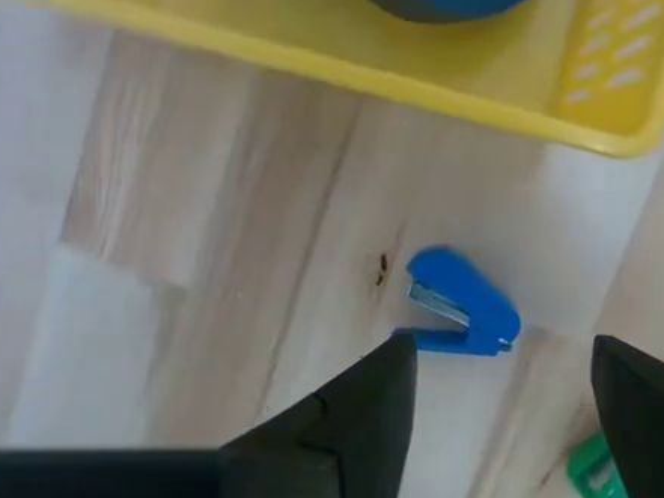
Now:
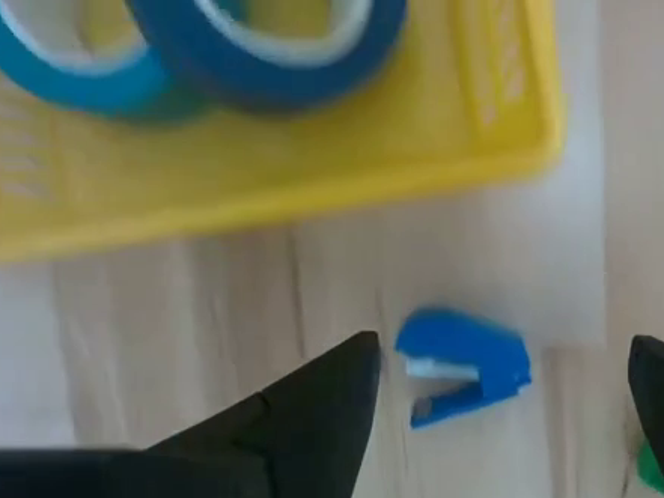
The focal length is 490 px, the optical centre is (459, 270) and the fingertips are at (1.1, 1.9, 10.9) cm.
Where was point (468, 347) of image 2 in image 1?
[470, 296]
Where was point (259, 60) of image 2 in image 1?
out of view
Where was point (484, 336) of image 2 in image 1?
[487, 293]
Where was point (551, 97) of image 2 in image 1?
[660, 99]
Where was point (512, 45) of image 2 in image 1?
[641, 40]
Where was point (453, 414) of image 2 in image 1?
[434, 350]
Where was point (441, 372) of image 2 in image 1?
[438, 307]
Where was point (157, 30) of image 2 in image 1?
out of view
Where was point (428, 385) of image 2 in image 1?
[422, 315]
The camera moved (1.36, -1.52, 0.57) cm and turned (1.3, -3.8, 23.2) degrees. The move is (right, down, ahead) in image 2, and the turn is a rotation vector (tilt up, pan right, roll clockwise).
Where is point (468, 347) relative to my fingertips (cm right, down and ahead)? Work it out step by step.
Same point in image 1: (470, 296)
Lens distortion: small
With the camera's turn undone = (470, 296) rotated by (-1.3, 3.8, -23.2) degrees = (513, 294)
Shift in y = 294 - 347 = -53 px
Pixels from centre = 294 - 270 = 24 px
Depth = (focal length × move down - pixels from centre × move ahead) / shift = (490 × (-1.52) - 24 × 0.57) / (-53) = (-744.8 - 13.68) / (-53) = -758.48 / (-53) = 14.3 cm
Right of the camera = (x - centre x) × depth / focal length = (468 - 459) × 14.3 / 490 = 0.3 cm
Down from the camera = (y - centre y) × depth / focal length = (347 - 270) × 14.3 / 490 = 2.2 cm
Offset = (right, down, depth) - fingertips = (0.3, 2.2, 14.3) - (1.1, 1.9, 10.9) = (-0.8, 0.3, 3.4) cm
Would the fingertips close on that exact spot? no
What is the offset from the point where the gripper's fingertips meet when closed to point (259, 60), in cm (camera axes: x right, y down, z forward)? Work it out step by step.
Same point in image 1: out of view, so can't triangulate
Depth by eye ≈ 10.6 cm
Right of the camera = (x - centre x) × depth / focal length = (259 - 459) × 10.6 / 490 = -4.3 cm
Down from the camera = (y - centre y) × depth / focal length = (60 - 270) × 10.6 / 490 = -4.5 cm
Offset = (right, down, depth) - fingertips = (-4.3, -4.5, 10.6) - (1.1, 1.9, 10.9) = (-5.4, -6.4, -0.3) cm
Would the fingertips close on that exact spot? no
